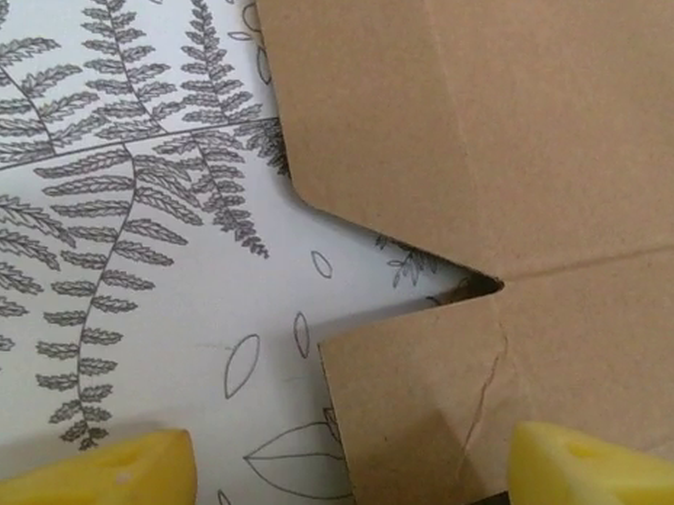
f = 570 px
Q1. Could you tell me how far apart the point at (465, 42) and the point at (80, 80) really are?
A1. 0.09 m

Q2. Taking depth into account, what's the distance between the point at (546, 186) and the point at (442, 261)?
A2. 0.03 m

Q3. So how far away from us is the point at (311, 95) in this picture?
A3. 0.12 m

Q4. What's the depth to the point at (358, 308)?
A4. 0.12 m

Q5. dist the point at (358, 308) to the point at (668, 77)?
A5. 0.13 m

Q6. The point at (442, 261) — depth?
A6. 0.13 m

